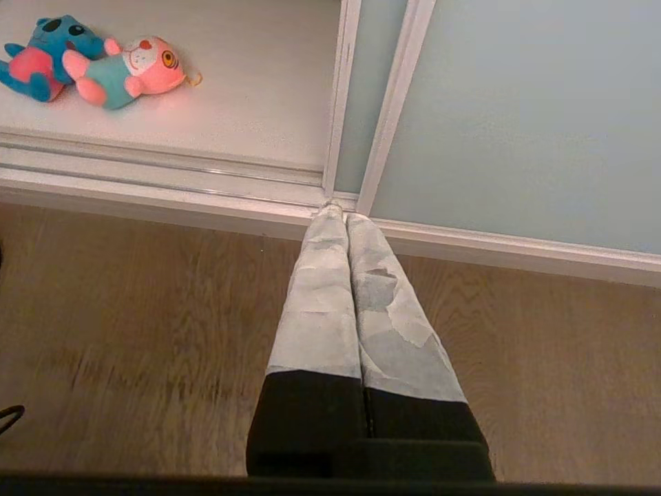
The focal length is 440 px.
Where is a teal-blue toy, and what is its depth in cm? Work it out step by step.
Location: (34, 74)
Edge pixels: (10, 87), (83, 24)
Apparent size = sqrt((83 - 10)^2 + (87 - 24)^2) = 96 px
Actual size ≈ 17.1 cm
Depth = focal length * actual size / apparent size = 440 * 17.1 / 96 = 78.4 cm
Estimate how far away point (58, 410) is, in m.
0.67
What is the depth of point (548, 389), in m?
0.72
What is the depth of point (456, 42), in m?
0.42
